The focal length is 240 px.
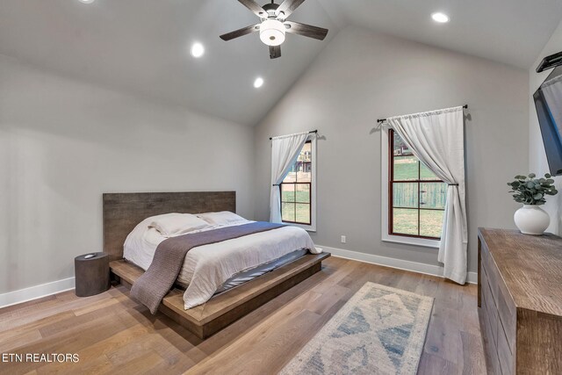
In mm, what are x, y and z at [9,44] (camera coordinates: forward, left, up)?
(2463, 2785, 1467)

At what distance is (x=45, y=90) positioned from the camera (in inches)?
110

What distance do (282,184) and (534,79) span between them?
3.83 meters

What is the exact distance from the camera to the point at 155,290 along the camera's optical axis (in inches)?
88.6

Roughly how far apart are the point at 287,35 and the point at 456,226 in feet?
11.8

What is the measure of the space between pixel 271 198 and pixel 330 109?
205cm

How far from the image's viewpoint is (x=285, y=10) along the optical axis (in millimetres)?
2250

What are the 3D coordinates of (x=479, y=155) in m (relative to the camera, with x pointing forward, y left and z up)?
(3.03, -2.50, 0.41)

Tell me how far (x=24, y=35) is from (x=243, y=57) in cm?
247

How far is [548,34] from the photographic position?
2117 millimetres

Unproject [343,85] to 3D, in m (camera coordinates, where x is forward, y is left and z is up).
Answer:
(4.13, -1.08, 1.75)

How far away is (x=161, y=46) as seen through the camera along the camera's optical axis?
308 cm

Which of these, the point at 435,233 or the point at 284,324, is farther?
the point at 435,233

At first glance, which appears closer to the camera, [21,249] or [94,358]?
[94,358]

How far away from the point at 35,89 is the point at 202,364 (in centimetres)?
341

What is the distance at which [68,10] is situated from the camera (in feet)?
7.82

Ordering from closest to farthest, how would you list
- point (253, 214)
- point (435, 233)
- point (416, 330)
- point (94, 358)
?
point (94, 358), point (416, 330), point (435, 233), point (253, 214)

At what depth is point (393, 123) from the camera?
3.57 metres

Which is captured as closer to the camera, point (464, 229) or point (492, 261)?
point (492, 261)

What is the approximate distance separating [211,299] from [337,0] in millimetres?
4128

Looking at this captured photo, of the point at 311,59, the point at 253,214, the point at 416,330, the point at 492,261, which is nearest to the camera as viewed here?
the point at 492,261

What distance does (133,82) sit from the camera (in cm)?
336

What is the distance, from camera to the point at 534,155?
2.60m
